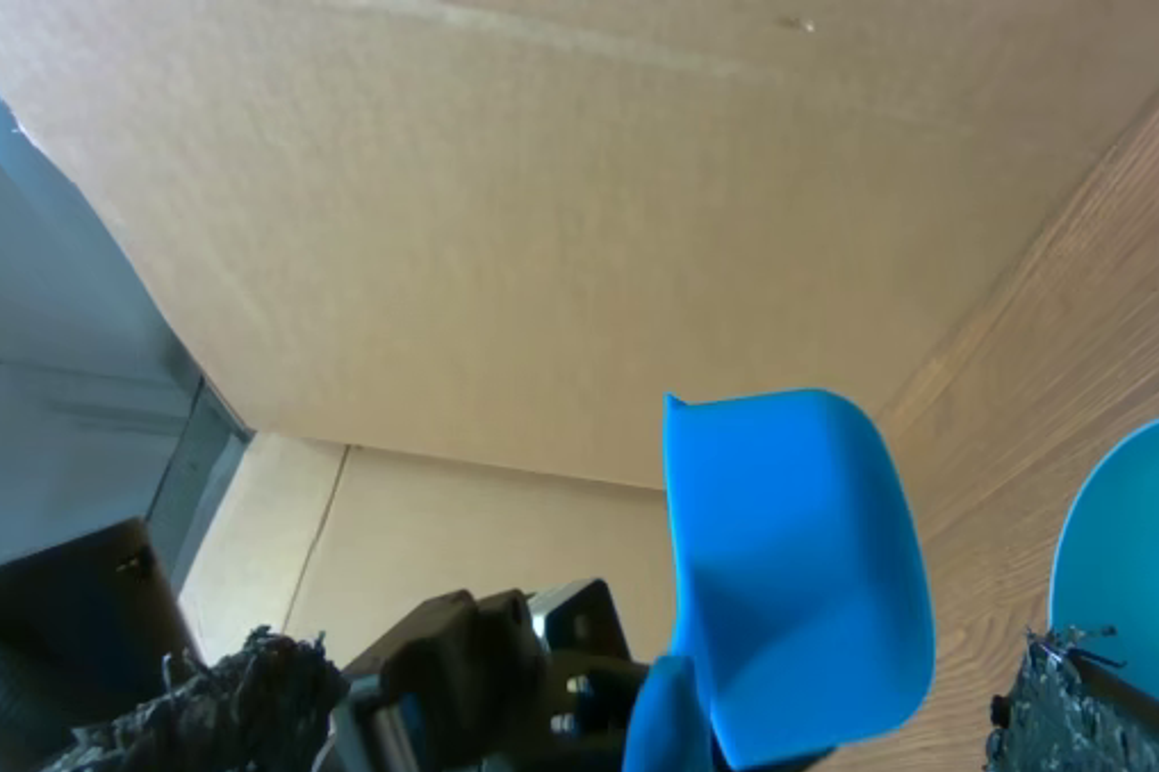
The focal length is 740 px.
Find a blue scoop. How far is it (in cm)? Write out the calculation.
Location: (804, 618)
Opposite edges: (785, 393), (810, 752)
Apparent size = sqrt((810 - 785)^2 + (752 - 393)^2) = 360 px
True size ≈ 7.0 cm
Distance = focal length * true size / apparent size = 740 * 7.0 / 360 = 14.4 cm
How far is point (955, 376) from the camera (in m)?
0.64
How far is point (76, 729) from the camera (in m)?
0.16
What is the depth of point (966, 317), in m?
0.64
